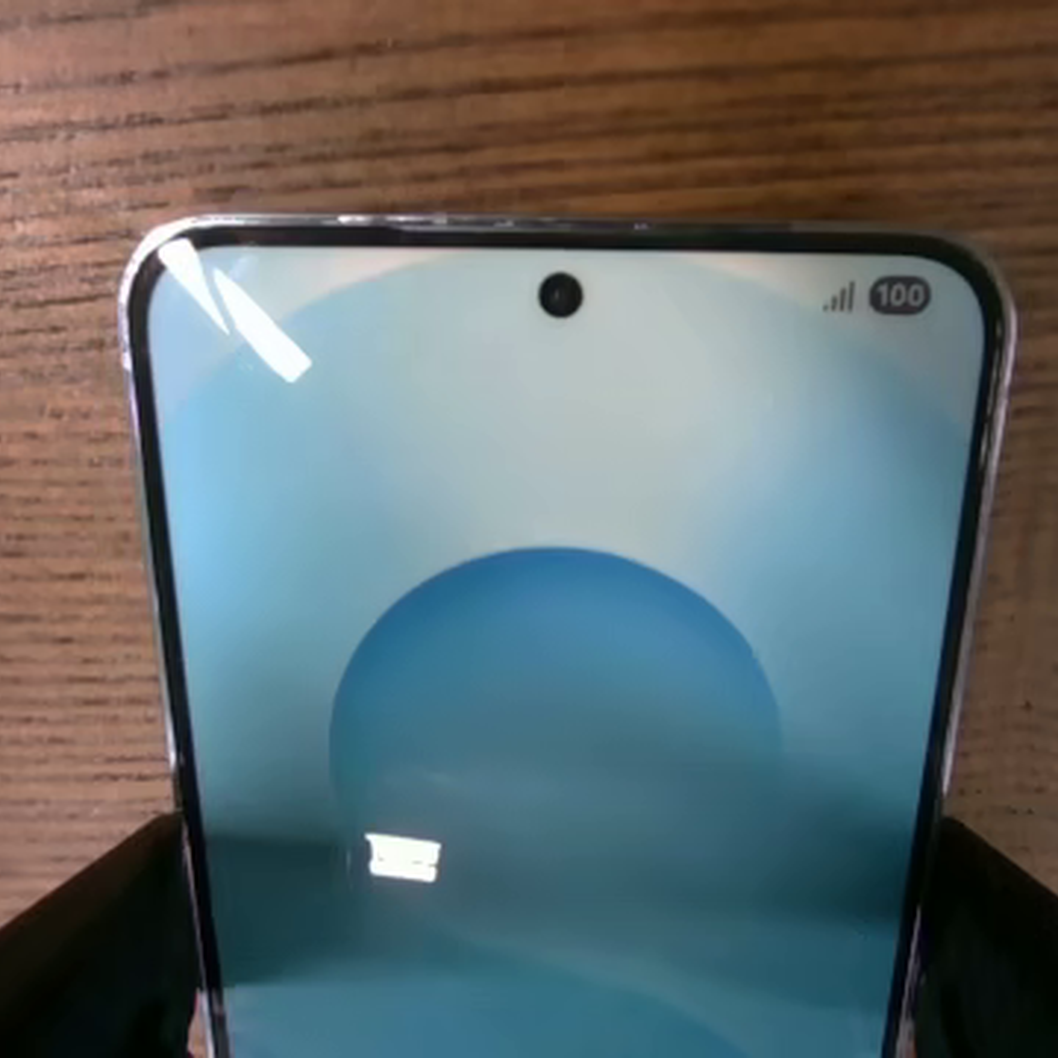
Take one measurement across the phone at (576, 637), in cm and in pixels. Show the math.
Real size ~ 6.8 cm
Edge pixels: (160, 637), (965, 637)
Apparent size = 965 - 160 = 805 px
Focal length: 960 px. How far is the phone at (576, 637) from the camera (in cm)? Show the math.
Distance from the camera = focal length * real size / apparent size = 960 * 6.8 / 805 = 8.1 cm
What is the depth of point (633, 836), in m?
0.085
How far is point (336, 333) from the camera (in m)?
0.073
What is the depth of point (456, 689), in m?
0.081
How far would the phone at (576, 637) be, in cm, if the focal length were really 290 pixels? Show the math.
Distance from the camera = focal length * real size / apparent size = 290 * 6.8 / 805 = 2.4 cm
